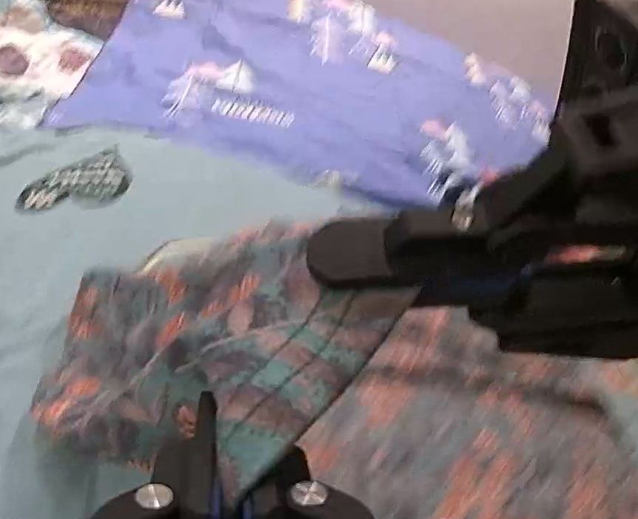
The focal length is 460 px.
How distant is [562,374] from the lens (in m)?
0.397

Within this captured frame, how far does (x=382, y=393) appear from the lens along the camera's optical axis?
0.278m

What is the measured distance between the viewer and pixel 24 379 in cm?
24.7

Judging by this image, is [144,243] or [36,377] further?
[144,243]

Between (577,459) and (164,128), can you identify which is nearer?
(577,459)

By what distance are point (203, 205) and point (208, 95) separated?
50.0 centimetres

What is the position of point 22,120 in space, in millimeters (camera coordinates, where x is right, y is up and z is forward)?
(-484, 248, 621)

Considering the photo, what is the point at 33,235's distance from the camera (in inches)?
15.99

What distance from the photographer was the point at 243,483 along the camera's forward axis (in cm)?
7.4

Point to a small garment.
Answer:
[212, 330]

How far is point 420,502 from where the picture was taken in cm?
21.1

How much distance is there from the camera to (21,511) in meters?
0.168

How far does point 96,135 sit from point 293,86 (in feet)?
1.796

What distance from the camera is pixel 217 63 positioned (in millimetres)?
999

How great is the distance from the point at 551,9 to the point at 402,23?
0.608 metres

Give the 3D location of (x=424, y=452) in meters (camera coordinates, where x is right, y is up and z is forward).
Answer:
(0.066, -0.110, 0.245)

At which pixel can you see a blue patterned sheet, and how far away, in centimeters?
(286, 71), 104.8 centimeters

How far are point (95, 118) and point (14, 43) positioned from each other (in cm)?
32.9

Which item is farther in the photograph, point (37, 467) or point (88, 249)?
point (88, 249)
